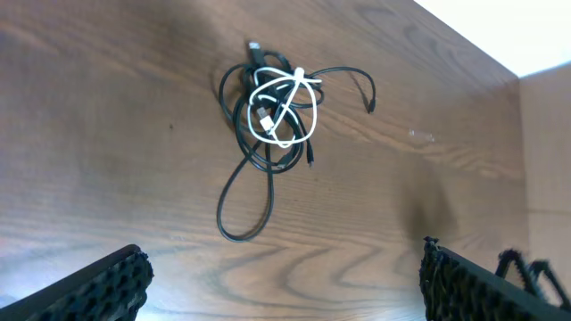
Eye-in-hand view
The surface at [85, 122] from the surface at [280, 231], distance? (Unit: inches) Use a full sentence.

The direct distance between the surface at [85, 122] and the surface at [280, 231] works out to 10.1 in.

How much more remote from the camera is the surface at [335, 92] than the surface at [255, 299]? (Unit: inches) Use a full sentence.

Relative to the surface at [255, 299], the surface at [335, 92] is further back by 4.3 in.

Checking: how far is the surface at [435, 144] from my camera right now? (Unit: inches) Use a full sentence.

The distance from the camera to the surface at [435, 144] is 23.9 in.

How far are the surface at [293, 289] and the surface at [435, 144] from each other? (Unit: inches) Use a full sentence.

The distance from the surface at [293, 289] to the surface at [435, 144] is 16.8 in.

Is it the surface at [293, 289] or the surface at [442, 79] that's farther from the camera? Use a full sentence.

Depth comparison of the surface at [293, 289] and the surface at [442, 79]: the farther is the surface at [442, 79].

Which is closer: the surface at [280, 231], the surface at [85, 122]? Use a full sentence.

In this photo, of the surface at [280, 231] and the surface at [85, 122], the one closer to the camera is the surface at [85, 122].

